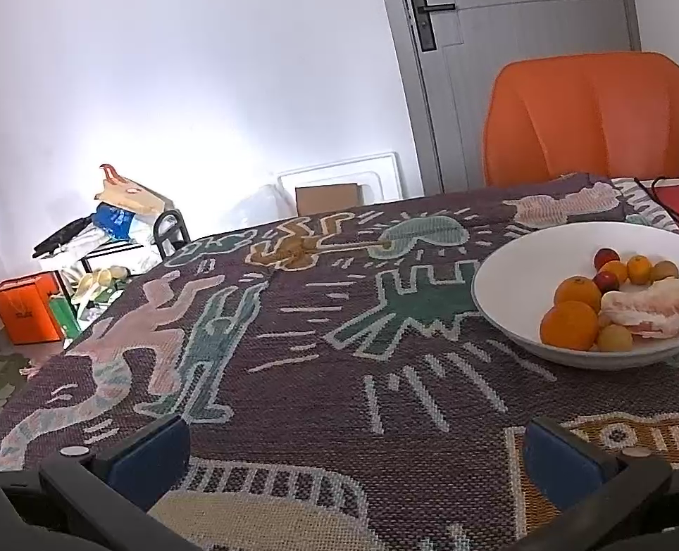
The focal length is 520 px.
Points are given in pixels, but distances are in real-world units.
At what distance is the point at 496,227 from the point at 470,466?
34.3cm

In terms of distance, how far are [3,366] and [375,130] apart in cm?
217.2

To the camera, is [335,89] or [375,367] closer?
[375,367]

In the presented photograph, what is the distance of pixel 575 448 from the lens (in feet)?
0.313

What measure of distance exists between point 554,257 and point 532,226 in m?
0.118

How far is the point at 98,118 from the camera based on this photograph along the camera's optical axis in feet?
6.603

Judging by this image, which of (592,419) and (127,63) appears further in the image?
(127,63)

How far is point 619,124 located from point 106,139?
1963 mm

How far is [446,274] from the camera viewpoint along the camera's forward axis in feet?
1.637

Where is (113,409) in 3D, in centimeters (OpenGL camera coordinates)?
(-19.7, -11.5, -41.7)

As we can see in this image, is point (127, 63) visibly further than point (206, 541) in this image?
Yes

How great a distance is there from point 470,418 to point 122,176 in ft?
6.998

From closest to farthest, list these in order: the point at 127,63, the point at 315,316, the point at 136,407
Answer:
the point at 136,407 → the point at 315,316 → the point at 127,63

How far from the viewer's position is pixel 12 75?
6.488ft

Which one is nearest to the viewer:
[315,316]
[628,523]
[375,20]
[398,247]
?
[628,523]

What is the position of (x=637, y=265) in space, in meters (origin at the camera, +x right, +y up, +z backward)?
(0.246, 0.010, -0.386)

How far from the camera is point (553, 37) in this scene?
1.590 meters

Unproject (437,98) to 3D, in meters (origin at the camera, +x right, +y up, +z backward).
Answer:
(0.341, 0.627, -1.766)

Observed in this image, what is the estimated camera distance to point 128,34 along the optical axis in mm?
1831

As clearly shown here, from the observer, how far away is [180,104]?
6.346 ft

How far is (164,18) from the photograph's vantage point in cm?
178.8

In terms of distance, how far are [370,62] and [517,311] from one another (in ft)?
5.166

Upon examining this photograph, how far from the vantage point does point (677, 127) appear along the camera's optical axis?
778 millimetres
